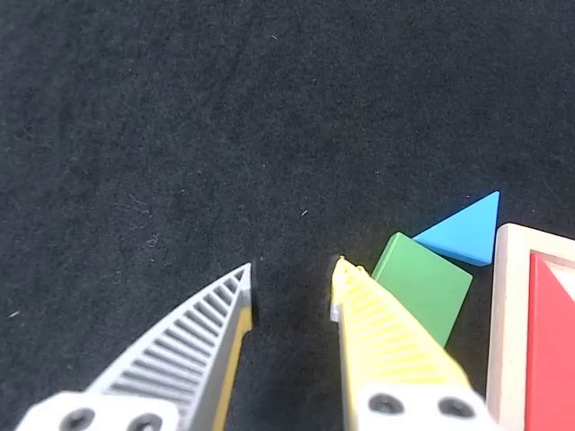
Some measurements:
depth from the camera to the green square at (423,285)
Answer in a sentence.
The green square at (423,285) sits 15.8 centimetres from the camera.

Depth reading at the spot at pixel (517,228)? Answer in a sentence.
Along the camera's viewing axis, the spot at pixel (517,228) is 17.5 centimetres out.

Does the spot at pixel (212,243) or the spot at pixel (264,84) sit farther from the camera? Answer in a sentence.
Of the spot at pixel (212,243) and the spot at pixel (264,84), the more distant from the viewpoint is the spot at pixel (264,84).

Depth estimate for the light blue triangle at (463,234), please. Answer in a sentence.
The range from the camera to the light blue triangle at (463,234) is 17.2 centimetres.

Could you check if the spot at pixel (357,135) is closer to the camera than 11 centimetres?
no

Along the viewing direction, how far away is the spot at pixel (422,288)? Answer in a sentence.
The spot at pixel (422,288) has a depth from the camera of 15.8 centimetres.

